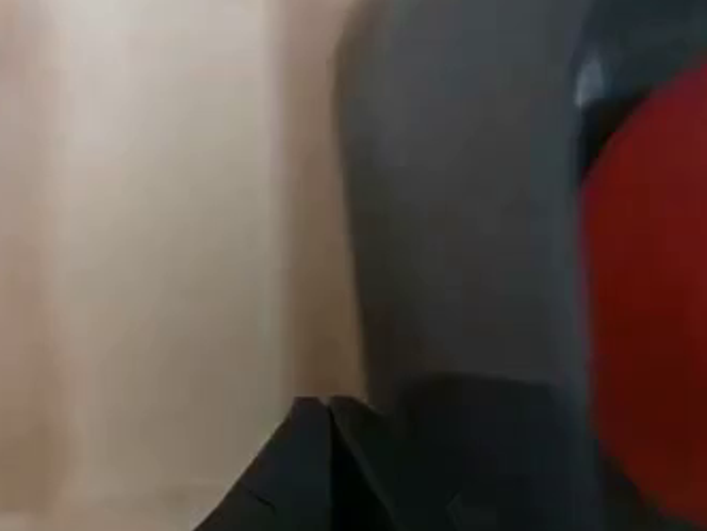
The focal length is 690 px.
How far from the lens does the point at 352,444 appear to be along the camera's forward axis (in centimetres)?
8.5

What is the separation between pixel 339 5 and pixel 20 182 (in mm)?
65

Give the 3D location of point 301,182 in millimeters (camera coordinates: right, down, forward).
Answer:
(-10, -15, 126)

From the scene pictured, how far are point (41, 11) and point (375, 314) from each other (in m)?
0.077

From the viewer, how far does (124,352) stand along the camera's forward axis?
0.113 meters

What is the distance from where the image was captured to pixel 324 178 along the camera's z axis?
12.8 centimetres

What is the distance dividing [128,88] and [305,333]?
0.052 metres

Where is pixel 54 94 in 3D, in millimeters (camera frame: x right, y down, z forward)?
(-49, -28, 109)

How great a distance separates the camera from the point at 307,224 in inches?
4.99

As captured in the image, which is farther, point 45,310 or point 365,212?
point 365,212

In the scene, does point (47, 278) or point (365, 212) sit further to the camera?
point (365, 212)

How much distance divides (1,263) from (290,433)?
0.056 metres

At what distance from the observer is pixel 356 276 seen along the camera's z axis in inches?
5.12

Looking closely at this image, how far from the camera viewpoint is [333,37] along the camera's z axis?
0.129 m

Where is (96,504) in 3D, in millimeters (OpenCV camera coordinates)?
(-44, 41, 111)

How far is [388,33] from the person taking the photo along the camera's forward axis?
0.423ft

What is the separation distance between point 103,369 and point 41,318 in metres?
0.013

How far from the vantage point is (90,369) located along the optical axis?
11.1 cm

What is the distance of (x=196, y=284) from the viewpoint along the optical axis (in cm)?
11.8

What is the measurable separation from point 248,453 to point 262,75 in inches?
2.65
